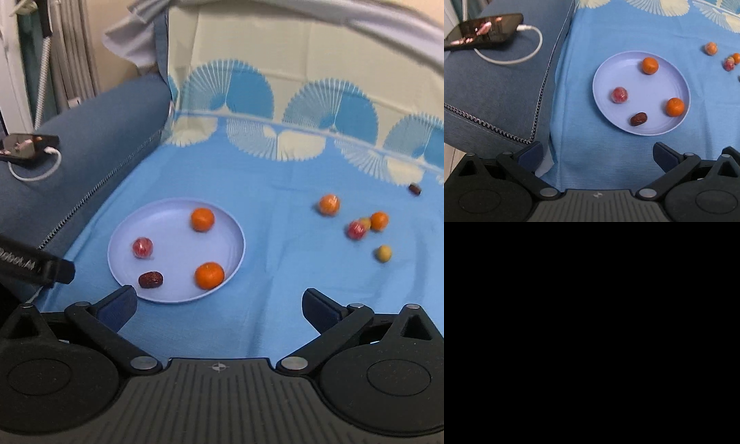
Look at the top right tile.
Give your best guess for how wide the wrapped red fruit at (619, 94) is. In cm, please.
Roughly 3.2cm

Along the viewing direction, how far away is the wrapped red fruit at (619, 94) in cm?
Roughly 31.2cm

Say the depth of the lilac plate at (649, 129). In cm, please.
Roughly 29.8cm

